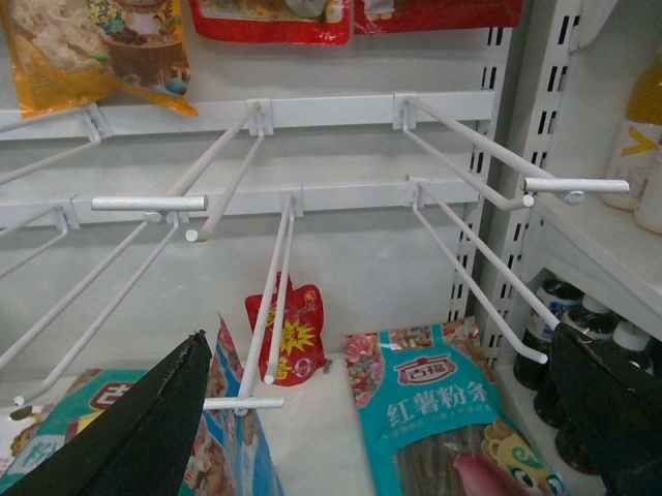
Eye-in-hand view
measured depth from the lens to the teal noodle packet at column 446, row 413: 479 mm
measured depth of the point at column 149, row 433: 73 mm
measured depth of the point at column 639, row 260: 386 mm
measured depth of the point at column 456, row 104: 446 mm
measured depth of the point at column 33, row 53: 355 mm
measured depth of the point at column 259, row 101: 410 mm
